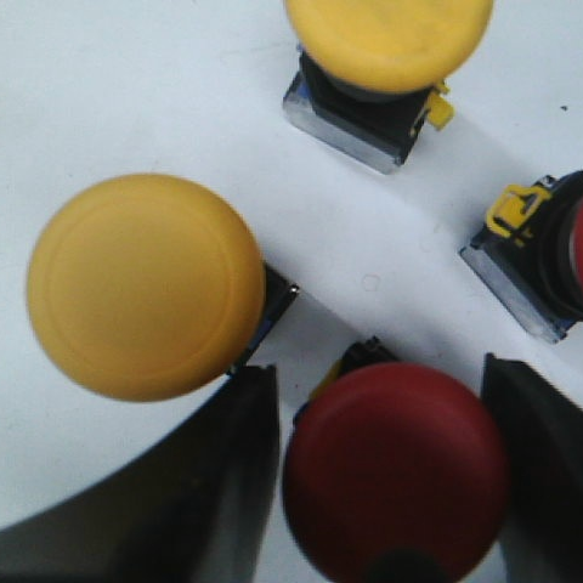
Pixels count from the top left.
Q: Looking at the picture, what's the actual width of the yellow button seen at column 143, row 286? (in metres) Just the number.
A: 0.038
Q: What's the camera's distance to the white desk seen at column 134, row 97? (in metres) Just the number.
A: 0.176
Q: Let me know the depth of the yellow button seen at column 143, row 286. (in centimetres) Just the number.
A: 9.9
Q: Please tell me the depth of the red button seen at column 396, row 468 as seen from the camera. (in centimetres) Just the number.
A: 9.8
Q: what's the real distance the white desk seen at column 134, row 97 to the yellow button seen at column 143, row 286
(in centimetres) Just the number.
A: 9.9
